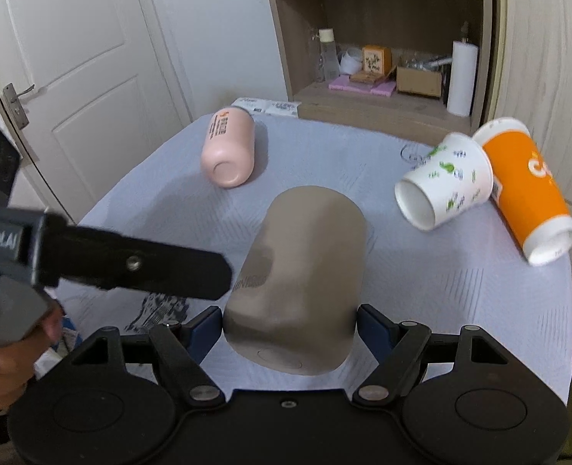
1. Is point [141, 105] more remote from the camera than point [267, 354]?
yes
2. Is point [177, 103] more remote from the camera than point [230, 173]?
yes
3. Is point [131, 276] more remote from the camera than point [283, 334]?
no
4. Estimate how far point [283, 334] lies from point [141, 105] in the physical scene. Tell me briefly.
The distance is about 144.8 cm.
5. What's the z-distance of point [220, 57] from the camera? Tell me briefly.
It's roughly 113.8 cm from the lens.
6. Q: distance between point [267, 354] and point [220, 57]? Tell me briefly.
They're about 137.2 cm apart.
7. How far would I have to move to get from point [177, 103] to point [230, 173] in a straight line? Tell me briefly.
Roughly 133.8 cm.
